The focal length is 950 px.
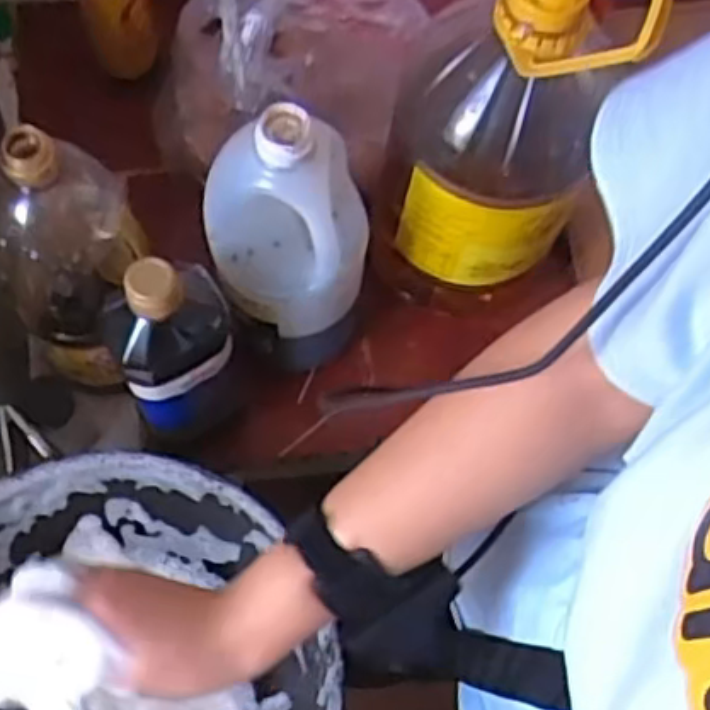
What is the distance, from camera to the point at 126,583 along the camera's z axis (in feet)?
1.633

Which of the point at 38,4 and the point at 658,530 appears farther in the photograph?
the point at 38,4

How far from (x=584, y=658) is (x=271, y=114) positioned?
0.375m

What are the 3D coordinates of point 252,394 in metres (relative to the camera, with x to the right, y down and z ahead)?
(-0.097, 0.038, 0.878)

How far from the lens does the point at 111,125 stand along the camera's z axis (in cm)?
91.6

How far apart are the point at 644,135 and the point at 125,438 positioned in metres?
0.553

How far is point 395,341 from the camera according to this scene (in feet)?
2.753

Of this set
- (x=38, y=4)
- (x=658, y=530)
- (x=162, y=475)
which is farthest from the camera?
(x=38, y=4)

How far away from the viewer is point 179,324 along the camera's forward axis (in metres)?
0.631

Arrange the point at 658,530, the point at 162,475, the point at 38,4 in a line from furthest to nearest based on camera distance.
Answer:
the point at 38,4 > the point at 162,475 > the point at 658,530

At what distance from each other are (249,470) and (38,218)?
0.979ft

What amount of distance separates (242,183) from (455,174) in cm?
14.4

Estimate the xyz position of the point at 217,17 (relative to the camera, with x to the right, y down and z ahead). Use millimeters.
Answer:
(-101, -239, 700)

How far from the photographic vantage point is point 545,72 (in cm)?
59.2

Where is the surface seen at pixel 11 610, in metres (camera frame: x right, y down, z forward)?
(-0.177, 0.131, 0.463)

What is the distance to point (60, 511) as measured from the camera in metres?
0.712

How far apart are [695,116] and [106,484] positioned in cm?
49.1

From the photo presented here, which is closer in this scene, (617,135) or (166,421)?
(617,135)

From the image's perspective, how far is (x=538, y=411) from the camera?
0.421m

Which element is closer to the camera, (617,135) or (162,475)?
(617,135)

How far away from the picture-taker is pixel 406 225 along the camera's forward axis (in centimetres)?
74.2

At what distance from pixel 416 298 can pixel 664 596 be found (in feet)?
1.632

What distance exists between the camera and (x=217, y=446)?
31.40 inches
